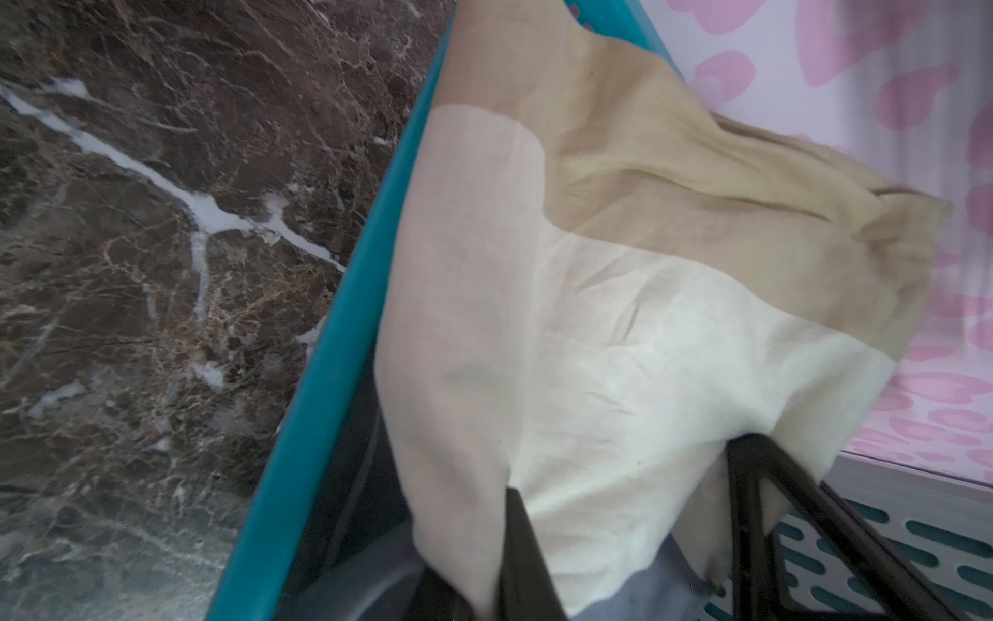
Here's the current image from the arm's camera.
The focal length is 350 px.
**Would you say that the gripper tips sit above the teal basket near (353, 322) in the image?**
no

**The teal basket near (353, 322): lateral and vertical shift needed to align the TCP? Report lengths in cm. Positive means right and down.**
(-3.5, -4.4)

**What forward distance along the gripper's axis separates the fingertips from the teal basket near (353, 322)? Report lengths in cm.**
1.8

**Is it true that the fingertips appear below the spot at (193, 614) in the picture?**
no

